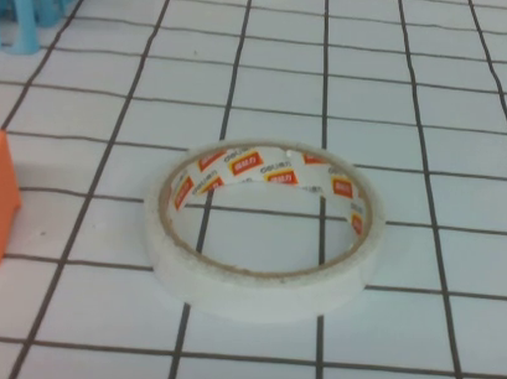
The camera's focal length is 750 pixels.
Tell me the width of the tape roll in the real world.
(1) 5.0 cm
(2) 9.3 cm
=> 2
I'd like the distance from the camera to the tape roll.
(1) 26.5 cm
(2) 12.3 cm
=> 1
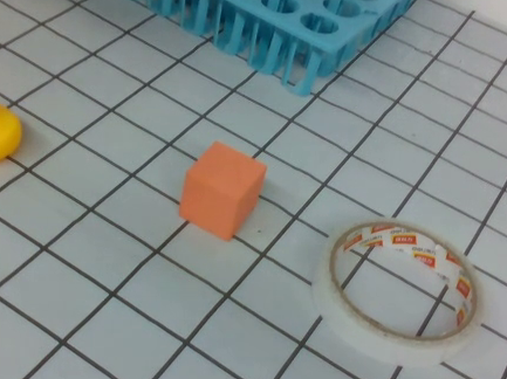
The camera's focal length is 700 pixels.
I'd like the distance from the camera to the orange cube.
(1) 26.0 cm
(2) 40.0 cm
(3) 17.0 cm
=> 2
